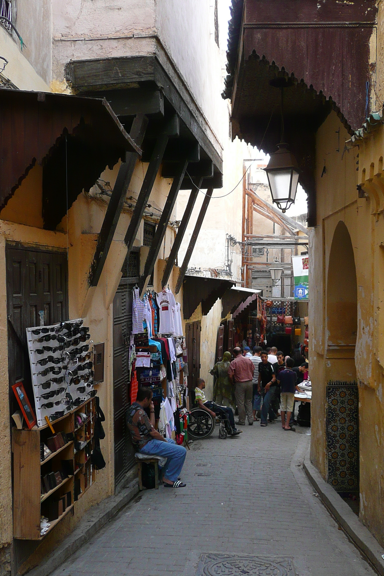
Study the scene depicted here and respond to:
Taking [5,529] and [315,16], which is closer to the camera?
[5,529]

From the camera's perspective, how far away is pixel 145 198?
8.18m

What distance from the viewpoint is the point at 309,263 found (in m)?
10.6

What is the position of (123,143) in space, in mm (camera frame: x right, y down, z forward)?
(-604, -1282, 5285)

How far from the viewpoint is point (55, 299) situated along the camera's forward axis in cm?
606

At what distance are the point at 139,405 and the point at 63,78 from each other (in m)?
4.41

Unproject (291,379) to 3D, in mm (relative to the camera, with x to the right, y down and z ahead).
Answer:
(2324, 2134, 13823)

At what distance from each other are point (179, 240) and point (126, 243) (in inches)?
138

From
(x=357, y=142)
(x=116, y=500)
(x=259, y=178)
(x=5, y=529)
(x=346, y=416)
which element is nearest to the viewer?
(x=5, y=529)

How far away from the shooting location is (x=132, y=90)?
714 centimetres

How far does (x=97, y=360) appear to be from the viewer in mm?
7206

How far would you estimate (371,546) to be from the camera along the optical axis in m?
5.90

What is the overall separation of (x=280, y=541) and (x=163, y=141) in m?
5.20

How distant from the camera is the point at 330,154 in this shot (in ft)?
27.5

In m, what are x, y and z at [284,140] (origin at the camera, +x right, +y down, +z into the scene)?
(1.46, -2.34, 9.42)

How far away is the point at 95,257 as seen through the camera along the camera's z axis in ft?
23.1

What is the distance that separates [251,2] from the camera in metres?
6.37

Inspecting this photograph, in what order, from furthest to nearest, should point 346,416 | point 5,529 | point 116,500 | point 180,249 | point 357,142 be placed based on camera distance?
point 180,249 → point 346,416 → point 116,500 → point 357,142 → point 5,529

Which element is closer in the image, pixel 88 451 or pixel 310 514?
pixel 88 451

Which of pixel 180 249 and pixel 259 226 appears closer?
pixel 180 249

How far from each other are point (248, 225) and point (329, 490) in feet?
61.2

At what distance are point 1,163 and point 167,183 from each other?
289 inches

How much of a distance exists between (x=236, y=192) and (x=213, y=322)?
7.85 m
